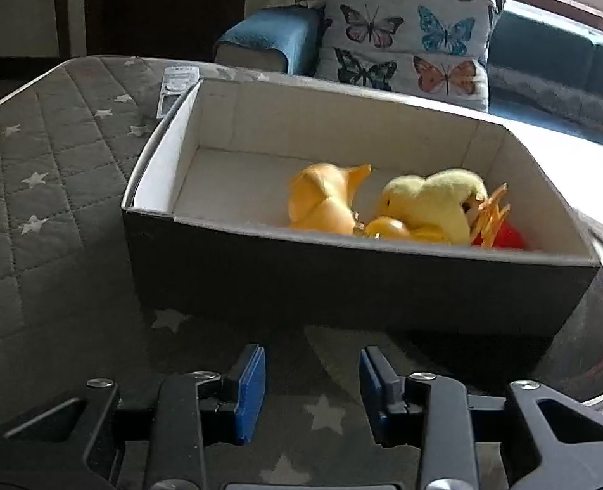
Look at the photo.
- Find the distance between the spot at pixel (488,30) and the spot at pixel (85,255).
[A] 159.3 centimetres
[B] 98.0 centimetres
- [A] 159.3 centimetres
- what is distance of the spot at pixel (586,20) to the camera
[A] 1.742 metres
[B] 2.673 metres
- [A] 1.742 metres
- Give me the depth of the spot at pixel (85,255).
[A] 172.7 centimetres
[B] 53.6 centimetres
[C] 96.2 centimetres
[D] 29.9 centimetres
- [D] 29.9 centimetres
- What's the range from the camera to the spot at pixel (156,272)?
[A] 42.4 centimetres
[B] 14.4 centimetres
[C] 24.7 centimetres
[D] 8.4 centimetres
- [C] 24.7 centimetres
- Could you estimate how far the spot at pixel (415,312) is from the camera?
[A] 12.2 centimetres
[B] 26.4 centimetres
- [B] 26.4 centimetres
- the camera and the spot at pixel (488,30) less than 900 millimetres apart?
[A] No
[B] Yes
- [A] No
